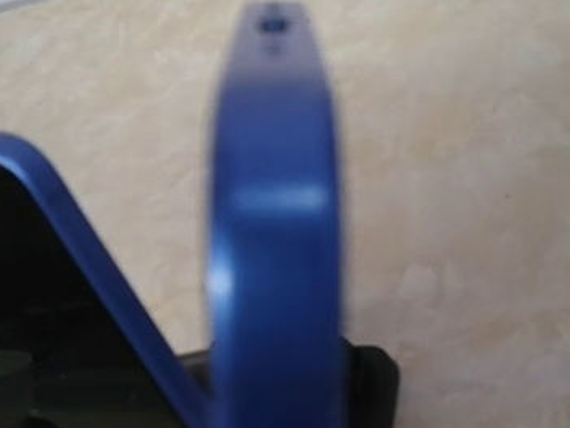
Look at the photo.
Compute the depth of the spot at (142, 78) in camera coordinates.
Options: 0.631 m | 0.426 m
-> 0.426 m
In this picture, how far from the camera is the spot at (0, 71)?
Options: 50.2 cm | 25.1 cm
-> 50.2 cm
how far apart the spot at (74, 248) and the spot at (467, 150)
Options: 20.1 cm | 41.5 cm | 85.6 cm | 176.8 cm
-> 20.1 cm
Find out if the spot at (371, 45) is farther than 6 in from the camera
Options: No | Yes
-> Yes
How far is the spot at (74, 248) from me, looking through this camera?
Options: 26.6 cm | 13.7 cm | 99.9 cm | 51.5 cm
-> 13.7 cm
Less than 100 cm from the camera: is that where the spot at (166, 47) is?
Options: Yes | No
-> Yes
